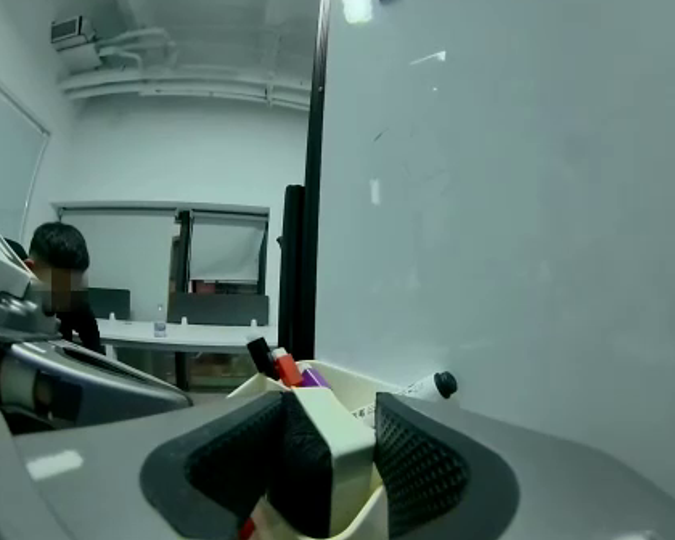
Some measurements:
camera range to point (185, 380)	1.94 m.
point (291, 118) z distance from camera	2.15 m.
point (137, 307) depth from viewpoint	1.76 m.
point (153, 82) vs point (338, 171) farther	Point (153, 82).
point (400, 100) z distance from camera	0.17 m.
